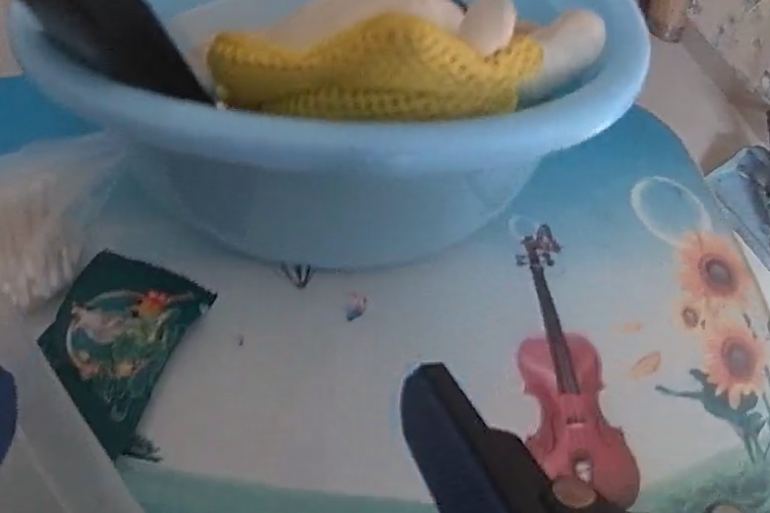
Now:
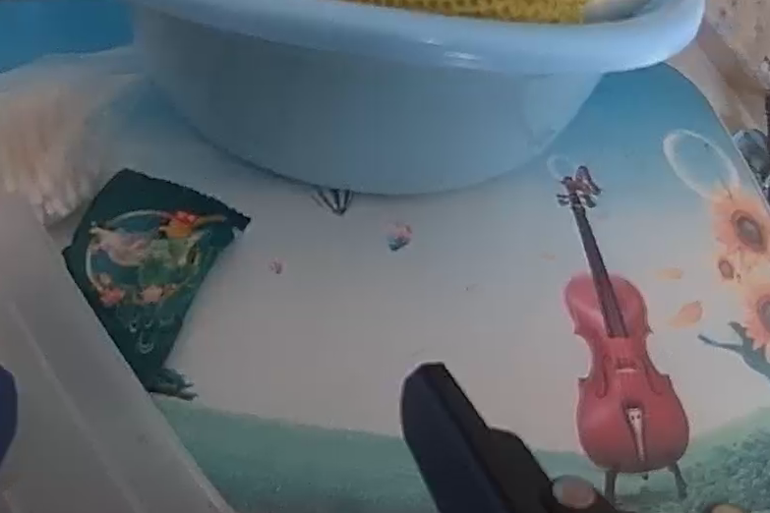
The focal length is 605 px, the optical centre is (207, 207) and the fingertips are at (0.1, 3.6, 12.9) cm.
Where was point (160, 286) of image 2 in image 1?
[132, 361]
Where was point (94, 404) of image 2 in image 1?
[63, 471]
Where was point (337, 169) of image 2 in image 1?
[297, 248]
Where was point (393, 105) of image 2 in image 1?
[333, 196]
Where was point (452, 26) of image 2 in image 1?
[375, 130]
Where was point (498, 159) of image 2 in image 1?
[454, 227]
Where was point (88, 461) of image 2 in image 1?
out of view
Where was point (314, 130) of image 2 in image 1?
[271, 215]
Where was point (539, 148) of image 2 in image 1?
[496, 211]
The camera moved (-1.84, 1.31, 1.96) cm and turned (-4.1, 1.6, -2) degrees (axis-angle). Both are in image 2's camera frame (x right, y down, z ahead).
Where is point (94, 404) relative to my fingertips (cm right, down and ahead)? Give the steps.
Same point in image 1: (63, 471)
Lens distortion: too large to triangulate
Depth ≈ 12.2 cm
Right of the camera ≈ -2.4 cm
Down from the camera ≈ 4.2 cm
From the fingertips = (right, down, depth) − fingertips = (-2.4, 4.2, 12.2) − (0.1, 3.6, 12.9) = (-2.5, 0.6, -0.7) cm
Between the fingers? maybe
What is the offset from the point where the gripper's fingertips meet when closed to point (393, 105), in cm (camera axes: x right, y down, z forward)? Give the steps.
Same point in image 1: (333, 196)
Lens distortion: too large to triangulate
Depth ≈ 15.7 cm
Right of the camera ≈ 5.0 cm
Down from the camera ≈ -2.8 cm
From the fingertips = (right, down, depth) − fingertips = (5.0, -2.8, 15.7) − (0.1, 3.6, 12.9) = (4.9, -6.4, 2.8) cm
Between the fingers? no
